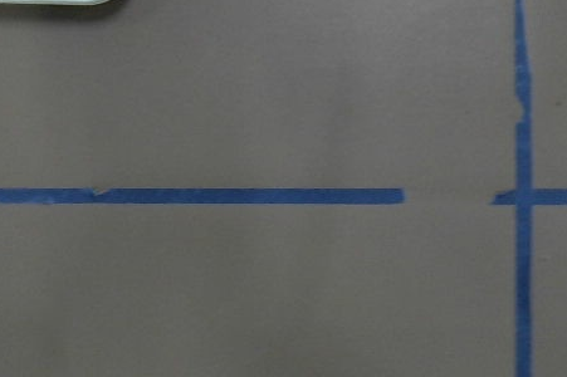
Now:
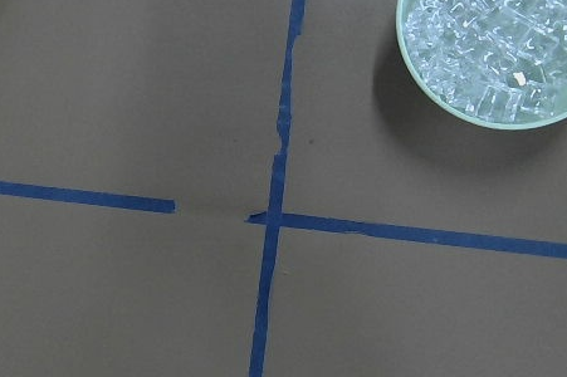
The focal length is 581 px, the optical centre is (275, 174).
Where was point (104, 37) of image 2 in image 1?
[296, 7]
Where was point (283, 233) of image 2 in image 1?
[537, 212]
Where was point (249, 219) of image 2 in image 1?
[494, 200]
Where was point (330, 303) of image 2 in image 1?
out of view
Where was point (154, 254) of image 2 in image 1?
[384, 253]
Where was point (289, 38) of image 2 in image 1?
out of view
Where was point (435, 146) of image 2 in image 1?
out of view
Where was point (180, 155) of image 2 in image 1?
[402, 134]
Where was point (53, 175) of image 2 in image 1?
[251, 173]
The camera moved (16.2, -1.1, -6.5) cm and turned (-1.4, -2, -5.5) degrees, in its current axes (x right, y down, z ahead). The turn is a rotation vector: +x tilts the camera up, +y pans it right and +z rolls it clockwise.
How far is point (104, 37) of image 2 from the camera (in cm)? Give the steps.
Same point in image 1: (296, 7)
Lens distortion: small
With the camera's turn undone = (296, 7) rotated by (1.4, 2, 5.5) degrees = (333, -5)
Disparity in x = 333 − 104 = 229 px
Pixels from centre = 333 − 275 = 58 px
Depth = (focal length × move right − pixels from centre × move ahead) ÷ disparity = (581 × 16.2 − 58 × (-6.5)) ÷ 229 = (9412.2 − (-377)) ÷ 229 = 9789.2 ÷ 229 = 42.7 cm
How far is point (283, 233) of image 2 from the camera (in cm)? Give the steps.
Same point in image 1: (537, 212)
Lens distortion: small
With the camera's turn undone = (537, 212) rotated by (1.4, 2, 5.5) degrees = (557, 225)
Disparity in x = 557 − 283 = 274 px
Pixels from centre = 557 − 275 = 282 px
Depth = (focal length × move right − pixels from centre × move ahead) ÷ disparity = (581 × 16.2 − 282 × (-6.5)) ÷ 274 = (9412.2 − (-1833)) ÷ 274 = 11245.2 ÷ 274 = 41.0 cm
